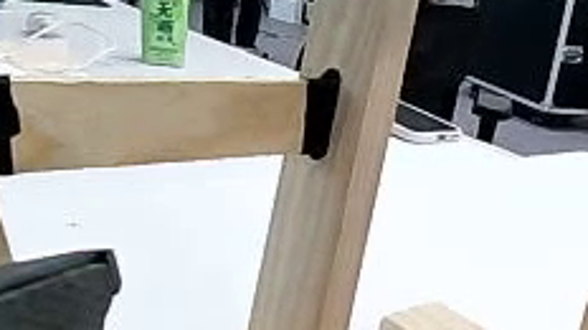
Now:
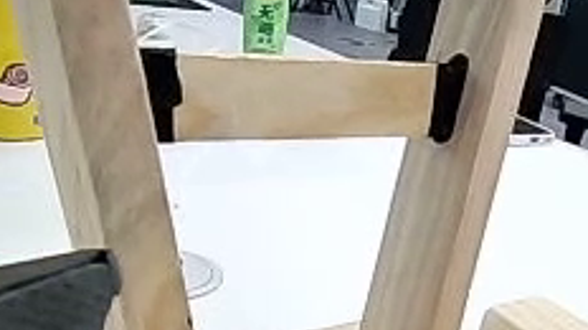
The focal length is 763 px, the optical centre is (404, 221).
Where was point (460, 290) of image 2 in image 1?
[342, 307]
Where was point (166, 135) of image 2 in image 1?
[3, 168]
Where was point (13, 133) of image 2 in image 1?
out of view
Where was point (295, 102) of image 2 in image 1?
[152, 126]
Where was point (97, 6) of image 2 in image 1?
out of view
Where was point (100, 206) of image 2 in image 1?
out of view
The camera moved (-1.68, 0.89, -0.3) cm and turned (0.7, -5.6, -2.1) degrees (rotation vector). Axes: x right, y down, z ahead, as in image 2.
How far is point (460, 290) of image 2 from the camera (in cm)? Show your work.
In image 1: (342, 307)
Lens distortion: small
With the camera's turn undone = (342, 307) rotated by (-0.7, 5.6, 2.1) degrees = (413, 315)
Parallax in x = 413 - 460 = -47 px
Pixels from centre = 413 - 404 = 9 px
Depth = (focal length * move right - pixels from centre * move ahead) / parallax = (763 * (-1.68) - 9 * (-0.3)) / (-47) = (-1281.84 - (-2.7)) / (-47) = -1279.14 / (-47) = 27.2 cm
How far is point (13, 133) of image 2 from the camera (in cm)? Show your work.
In image 1: out of view, so can't triangulate
Estimated depth ≈ 57.7 cm
